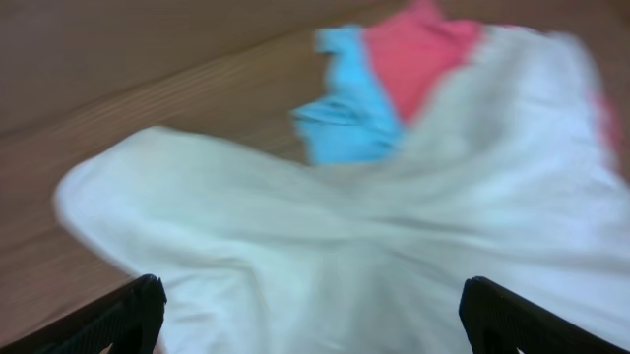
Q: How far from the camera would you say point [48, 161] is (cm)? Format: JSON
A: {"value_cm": 41.5}
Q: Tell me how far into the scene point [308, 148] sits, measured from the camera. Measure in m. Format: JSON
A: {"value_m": 0.389}
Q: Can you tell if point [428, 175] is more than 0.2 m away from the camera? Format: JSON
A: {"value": true}
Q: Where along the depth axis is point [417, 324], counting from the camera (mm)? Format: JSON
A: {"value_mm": 313}
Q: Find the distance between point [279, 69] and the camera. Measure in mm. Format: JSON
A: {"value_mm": 435}
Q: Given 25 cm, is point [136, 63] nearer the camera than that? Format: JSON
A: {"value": false}
